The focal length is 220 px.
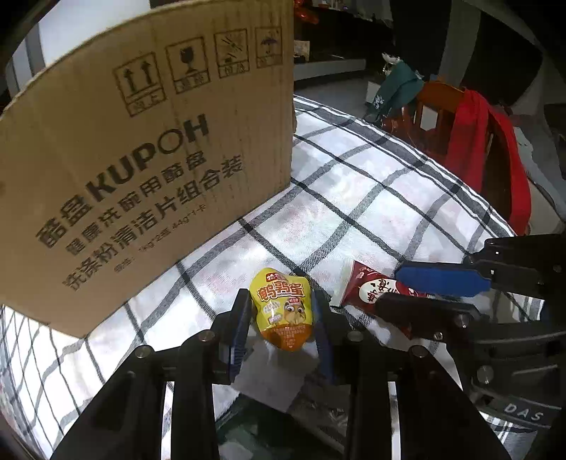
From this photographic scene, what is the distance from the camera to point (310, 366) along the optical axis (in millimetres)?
108

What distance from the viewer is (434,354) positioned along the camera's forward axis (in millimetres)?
104

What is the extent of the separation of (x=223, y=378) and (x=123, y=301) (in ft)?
0.38

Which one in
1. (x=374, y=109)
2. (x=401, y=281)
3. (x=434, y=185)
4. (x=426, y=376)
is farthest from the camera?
(x=374, y=109)

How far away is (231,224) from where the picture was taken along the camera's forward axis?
16.6 centimetres

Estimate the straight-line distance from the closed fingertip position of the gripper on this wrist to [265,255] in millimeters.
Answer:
33

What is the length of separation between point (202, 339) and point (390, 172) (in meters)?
0.22

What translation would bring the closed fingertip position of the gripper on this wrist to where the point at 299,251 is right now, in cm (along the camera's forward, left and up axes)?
(2.1, -1.3, 2.7)

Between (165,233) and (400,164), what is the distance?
0.23 m

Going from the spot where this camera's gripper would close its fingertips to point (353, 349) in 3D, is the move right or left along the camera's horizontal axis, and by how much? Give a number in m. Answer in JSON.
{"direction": "right", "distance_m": 0.028}

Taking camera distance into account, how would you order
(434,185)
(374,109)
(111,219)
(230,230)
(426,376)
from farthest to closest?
(374,109), (434,185), (230,230), (111,219), (426,376)

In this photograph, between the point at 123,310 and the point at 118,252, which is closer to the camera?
the point at 118,252

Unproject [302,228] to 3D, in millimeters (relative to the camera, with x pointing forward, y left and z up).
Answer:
(162, -17, 9)

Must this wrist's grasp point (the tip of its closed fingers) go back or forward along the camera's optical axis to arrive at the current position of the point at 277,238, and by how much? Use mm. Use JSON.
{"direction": "forward", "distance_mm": 28}

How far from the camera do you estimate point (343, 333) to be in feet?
0.27

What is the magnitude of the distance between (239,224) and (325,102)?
7.417 feet

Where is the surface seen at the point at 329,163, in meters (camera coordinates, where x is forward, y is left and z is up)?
(0.202, -0.049, 0.076)

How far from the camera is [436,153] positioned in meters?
0.38

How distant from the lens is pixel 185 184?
0.11 meters

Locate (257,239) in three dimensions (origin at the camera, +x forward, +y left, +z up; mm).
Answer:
(158, 17, 1)

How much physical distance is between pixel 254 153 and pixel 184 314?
114mm

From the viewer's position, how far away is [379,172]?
0.640ft

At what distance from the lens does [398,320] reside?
0.294 feet

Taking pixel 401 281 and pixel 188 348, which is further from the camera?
pixel 401 281

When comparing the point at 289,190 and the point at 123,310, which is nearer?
the point at 123,310

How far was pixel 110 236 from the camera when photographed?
90 mm

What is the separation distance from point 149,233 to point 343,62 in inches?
124.40
